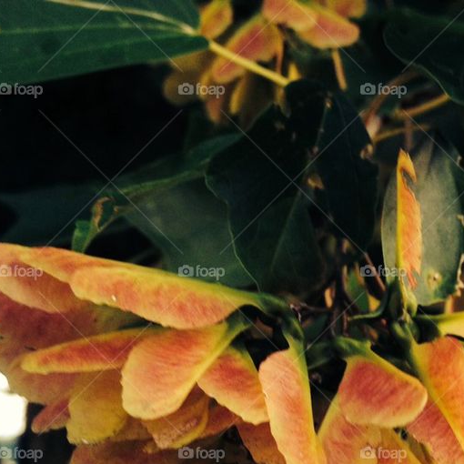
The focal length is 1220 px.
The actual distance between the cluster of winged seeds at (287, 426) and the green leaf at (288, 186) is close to seven centimetres.
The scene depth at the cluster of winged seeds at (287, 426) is twenty-two centimetres.
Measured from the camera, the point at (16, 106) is forty-three centimetres away.
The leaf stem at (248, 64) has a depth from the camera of thirty centimetres.
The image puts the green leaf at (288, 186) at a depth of twenty-seven centimetres.
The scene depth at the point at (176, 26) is twenty-nine centimetres.
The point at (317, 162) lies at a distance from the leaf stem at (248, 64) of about five centimetres.
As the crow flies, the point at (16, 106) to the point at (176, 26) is fifteen centimetres.
